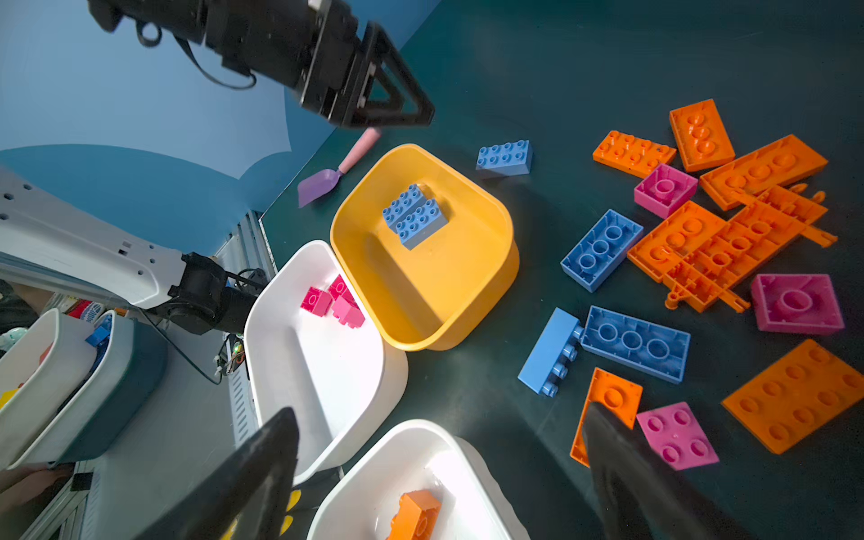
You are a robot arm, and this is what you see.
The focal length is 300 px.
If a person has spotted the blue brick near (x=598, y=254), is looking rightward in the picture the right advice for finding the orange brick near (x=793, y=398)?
yes
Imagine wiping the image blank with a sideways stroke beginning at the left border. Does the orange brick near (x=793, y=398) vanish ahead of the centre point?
no
